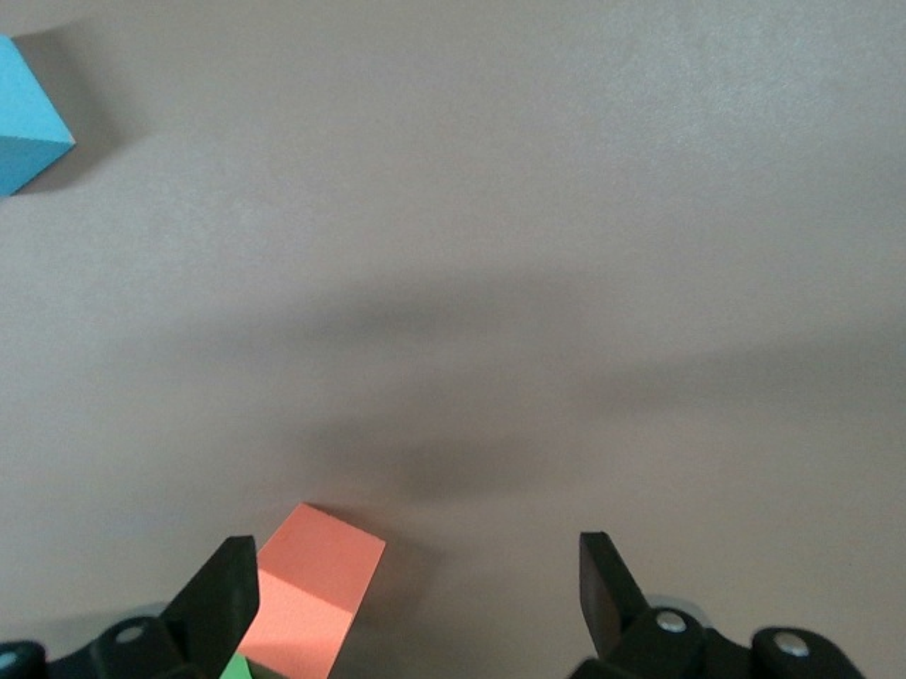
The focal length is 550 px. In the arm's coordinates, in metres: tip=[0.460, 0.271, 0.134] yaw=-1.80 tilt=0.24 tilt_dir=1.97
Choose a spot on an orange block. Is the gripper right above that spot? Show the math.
Orange block: pixel (319, 562)
Spot straight below the gripper: (483, 388)
Gap right in the picture ≈ -0.085 m
Gap up in the picture ≈ -0.091 m
Picture right, in the arm's axes = (cos(yaw), sin(yaw)) = (cos(-1.80), sin(-1.80)) = (-0.227, -0.974)
Picture up, in the arm's axes = (-sin(yaw), cos(yaw)) = (0.974, -0.227)
Move = gap right × picture right + gap up × picture up = -0.085 × (-0.227, -0.974) + (-0.091) × (0.974, -0.227) = (-0.069, 0.103) m
New position = tip + move = (0.460, 0.271) + (-0.069, 0.103) = (0.391, 0.374) m
Distance to move = √((-0.069)² + 0.103²) = 0.124 m
Lined up (within 0.02 m)? 0.124 ≥ 0.02, so no
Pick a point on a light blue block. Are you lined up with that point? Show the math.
Light blue block: pixel (36, 137)
Spot straight below the gripper: (483, 388)
Gap right in the picture ≈ -0.221 m
Gap up in the picture ≈ 0.132 m
Picture right, in the arm's axes = (cos(yaw), sin(yaw)) = (cos(-1.80), sin(-1.80)) = (-0.227, -0.974)
Picture up, in the arm's axes = (-sin(yaw), cos(yaw)) = (0.974, -0.227)
Move = gap right × picture right + gap up × picture up = -0.221 × (-0.227, -0.974) + 0.132 × (0.974, -0.227) = (0.179, 0.185) m
New position = tip + move = (0.460, 0.271) + (0.179, 0.185) = (0.639, 0.456) m
Distance to move = √(0.179² + 0.185²) = 0.257 m
Lined up (within 0.02 m)? 0.257 ≥ 0.02, so no
